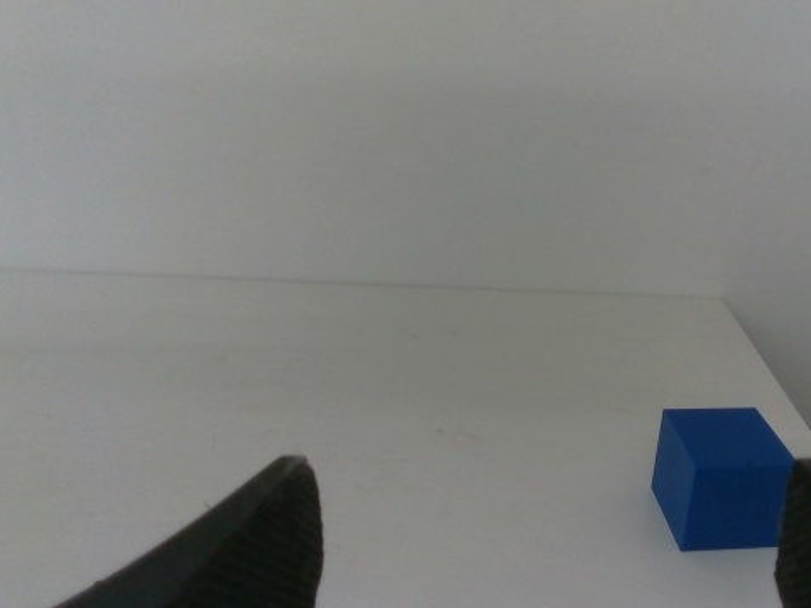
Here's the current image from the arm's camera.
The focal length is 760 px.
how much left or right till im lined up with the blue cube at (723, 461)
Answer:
9.0 cm to the right, roughly.
